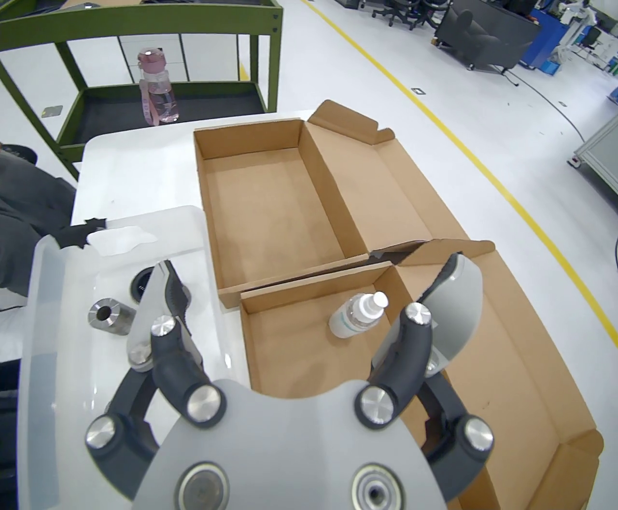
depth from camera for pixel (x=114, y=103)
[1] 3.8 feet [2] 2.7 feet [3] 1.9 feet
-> 2
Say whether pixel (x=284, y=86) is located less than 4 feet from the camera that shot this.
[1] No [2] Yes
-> 1
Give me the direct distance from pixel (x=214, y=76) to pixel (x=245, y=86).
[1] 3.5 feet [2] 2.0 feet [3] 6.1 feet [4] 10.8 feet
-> 1
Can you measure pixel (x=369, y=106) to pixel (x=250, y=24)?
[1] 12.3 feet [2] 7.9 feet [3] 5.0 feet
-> 3
